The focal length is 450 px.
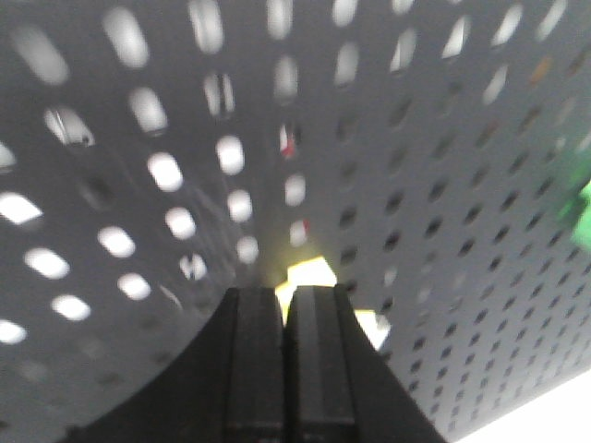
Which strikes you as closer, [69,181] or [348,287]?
[69,181]

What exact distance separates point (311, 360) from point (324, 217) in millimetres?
62

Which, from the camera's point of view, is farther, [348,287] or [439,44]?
[348,287]

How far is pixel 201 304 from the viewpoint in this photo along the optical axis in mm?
141

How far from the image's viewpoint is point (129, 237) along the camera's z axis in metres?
0.12

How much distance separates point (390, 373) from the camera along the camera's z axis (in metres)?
0.08

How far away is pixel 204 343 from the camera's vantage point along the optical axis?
0.09 meters

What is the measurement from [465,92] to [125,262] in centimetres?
10.9

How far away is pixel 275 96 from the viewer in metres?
0.12

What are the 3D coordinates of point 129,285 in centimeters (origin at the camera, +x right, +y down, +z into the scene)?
(-4.3, 2.3, 12.7)

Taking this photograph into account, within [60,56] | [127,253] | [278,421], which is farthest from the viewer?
[127,253]

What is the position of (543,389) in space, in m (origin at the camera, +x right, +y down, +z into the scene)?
(0.160, 0.116, 0.286)

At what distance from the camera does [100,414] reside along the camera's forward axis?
0.484 feet

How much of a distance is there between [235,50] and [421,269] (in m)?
0.11

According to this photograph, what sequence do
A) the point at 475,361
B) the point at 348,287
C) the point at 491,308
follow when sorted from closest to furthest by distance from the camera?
1. the point at 348,287
2. the point at 491,308
3. the point at 475,361

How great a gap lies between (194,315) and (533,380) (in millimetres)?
228

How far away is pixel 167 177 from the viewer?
11.6 centimetres

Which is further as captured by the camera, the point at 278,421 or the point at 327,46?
the point at 327,46

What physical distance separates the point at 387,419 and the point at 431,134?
0.09 m

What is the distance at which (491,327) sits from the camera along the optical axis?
0.21 metres

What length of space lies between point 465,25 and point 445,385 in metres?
0.18

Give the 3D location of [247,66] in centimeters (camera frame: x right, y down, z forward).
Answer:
(-0.9, -3.2, 10.9)

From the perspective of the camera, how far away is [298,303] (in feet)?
0.34
